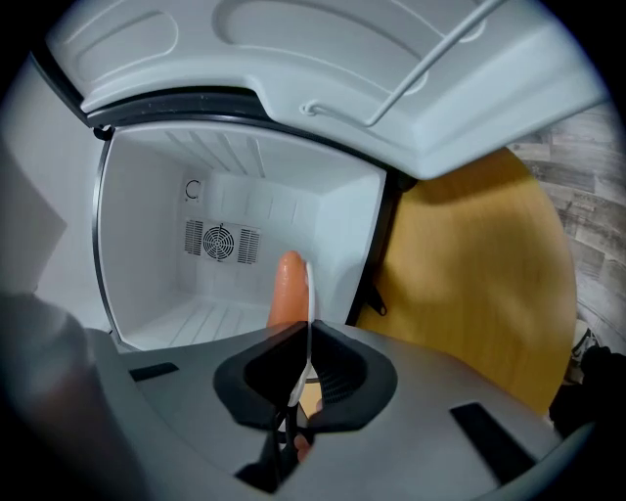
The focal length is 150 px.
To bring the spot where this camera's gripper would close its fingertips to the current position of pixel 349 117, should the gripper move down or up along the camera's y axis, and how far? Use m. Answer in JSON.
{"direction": "up", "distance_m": 0.129}

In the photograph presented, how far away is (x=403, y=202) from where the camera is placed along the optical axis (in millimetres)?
192

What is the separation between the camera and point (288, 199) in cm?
35.2

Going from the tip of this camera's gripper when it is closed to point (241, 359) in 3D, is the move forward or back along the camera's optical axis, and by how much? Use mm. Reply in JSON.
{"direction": "back", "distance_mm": 54}

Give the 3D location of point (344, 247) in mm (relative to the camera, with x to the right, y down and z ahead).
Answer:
(53, -2, 233)

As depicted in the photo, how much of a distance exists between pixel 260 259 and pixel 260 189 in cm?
17.6

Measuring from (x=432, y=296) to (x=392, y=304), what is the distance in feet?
0.201

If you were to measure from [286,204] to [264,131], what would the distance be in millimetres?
222

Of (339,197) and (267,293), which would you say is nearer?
(339,197)

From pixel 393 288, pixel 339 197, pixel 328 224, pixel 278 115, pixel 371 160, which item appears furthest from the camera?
pixel 328 224

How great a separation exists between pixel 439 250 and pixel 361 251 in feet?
0.320

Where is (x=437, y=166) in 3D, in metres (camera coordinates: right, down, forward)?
(0.092, -0.059, 0.080)

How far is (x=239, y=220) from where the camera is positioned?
1.097 ft

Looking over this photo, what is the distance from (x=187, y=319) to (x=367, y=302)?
383 millimetres

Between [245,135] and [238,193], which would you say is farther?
[238,193]

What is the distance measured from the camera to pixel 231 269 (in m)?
0.354

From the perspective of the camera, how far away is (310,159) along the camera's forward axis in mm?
180

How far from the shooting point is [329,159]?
173 millimetres

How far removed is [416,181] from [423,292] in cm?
14.6

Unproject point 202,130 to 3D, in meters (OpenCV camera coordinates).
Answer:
(-0.128, -0.138, 0.121)

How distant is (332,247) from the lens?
10.77 inches

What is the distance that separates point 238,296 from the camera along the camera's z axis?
371 mm

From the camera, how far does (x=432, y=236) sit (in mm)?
143

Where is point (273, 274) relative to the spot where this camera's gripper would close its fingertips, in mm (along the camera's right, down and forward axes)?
(-95, 18, 276)

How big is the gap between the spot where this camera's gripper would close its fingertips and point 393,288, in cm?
14.7

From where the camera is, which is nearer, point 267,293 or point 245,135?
point 245,135

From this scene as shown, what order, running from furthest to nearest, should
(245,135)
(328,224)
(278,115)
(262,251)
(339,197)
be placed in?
1. (262,251)
2. (328,224)
3. (339,197)
4. (245,135)
5. (278,115)
